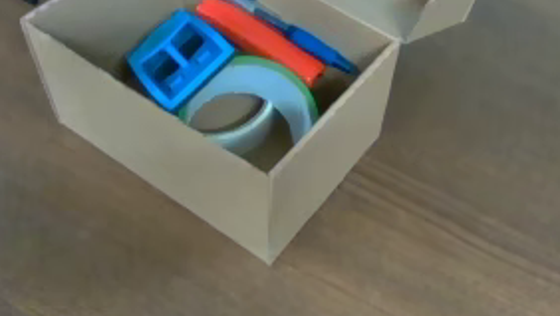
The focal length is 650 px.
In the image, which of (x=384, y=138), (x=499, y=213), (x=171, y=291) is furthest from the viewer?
(x=384, y=138)

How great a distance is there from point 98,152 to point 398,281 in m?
0.23

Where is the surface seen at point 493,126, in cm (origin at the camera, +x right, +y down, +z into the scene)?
(16.9, -2.5, 49.3)

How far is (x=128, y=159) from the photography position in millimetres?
452

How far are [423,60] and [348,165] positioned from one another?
14.0cm

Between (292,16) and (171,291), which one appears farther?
(292,16)

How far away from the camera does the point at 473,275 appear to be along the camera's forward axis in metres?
0.42

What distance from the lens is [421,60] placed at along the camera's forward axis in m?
0.53

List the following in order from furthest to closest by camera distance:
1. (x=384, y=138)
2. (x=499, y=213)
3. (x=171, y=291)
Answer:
(x=384, y=138), (x=499, y=213), (x=171, y=291)

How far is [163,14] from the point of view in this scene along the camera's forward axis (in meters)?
0.50

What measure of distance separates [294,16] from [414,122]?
0.12 m

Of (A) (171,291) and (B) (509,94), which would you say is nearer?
(A) (171,291)

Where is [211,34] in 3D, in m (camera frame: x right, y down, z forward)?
(-0.041, -0.076, 0.401)

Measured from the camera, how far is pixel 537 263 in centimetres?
42.6

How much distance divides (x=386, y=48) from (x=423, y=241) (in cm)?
13.4

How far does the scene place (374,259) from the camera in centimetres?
42.7

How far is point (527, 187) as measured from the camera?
0.46 m

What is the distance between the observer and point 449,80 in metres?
0.52

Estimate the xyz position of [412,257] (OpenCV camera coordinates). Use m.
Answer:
(0.089, 0.066, 0.427)

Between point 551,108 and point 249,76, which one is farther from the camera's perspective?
point 551,108

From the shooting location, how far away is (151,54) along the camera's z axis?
410mm

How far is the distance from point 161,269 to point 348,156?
14.1 cm

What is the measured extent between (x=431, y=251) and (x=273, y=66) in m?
0.16
